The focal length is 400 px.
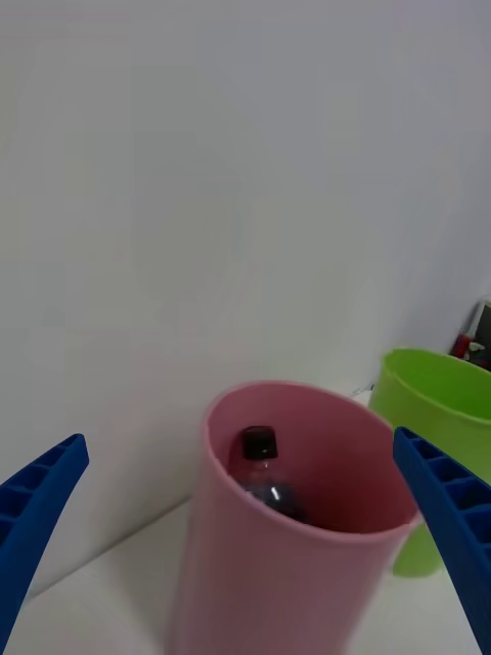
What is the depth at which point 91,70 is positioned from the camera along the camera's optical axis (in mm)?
225

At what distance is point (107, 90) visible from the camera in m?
0.235

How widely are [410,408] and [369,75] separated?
1.141ft

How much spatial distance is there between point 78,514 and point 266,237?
31.4 cm

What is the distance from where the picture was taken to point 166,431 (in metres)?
0.410

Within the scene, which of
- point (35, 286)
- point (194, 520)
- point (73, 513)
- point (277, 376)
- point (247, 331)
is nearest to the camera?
point (35, 286)

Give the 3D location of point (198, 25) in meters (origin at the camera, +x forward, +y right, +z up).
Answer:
(0.258, -0.029, 0.198)

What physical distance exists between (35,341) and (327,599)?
248mm

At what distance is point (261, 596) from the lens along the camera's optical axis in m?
0.246

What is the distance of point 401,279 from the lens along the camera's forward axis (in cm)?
72.6

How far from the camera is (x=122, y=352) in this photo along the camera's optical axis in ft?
1.069

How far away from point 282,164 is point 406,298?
1.700 feet

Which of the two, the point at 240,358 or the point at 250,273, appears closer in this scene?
the point at 250,273

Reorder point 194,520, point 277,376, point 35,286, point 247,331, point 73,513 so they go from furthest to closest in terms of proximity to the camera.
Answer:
point 277,376 → point 247,331 → point 73,513 → point 194,520 → point 35,286

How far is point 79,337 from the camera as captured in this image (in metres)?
0.290

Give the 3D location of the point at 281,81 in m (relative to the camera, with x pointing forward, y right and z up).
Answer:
(0.331, 0.031, 0.206)

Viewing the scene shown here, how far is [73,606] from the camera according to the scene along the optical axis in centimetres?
36.1

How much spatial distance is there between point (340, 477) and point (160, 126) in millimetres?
323

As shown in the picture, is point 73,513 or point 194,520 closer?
point 194,520

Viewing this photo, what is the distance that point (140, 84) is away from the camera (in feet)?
0.813

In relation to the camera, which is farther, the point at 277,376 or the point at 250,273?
the point at 277,376

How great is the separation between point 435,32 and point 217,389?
1.620ft

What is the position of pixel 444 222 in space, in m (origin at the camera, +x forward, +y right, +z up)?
(0.777, 0.389, 0.208)
